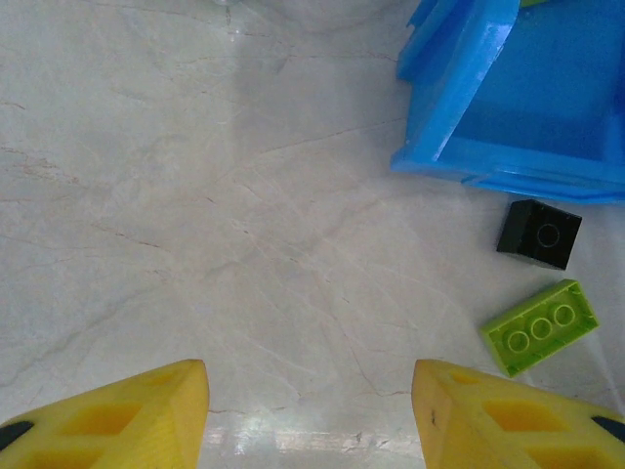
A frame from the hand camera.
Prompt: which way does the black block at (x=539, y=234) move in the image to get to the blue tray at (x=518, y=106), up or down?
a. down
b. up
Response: b. up

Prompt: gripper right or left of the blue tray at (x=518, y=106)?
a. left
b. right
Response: a. left

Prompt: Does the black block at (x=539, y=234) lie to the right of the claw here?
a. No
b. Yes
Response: b. Yes

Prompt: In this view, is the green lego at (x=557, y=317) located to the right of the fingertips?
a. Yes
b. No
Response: a. Yes

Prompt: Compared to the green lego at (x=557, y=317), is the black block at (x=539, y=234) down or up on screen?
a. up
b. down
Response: a. up

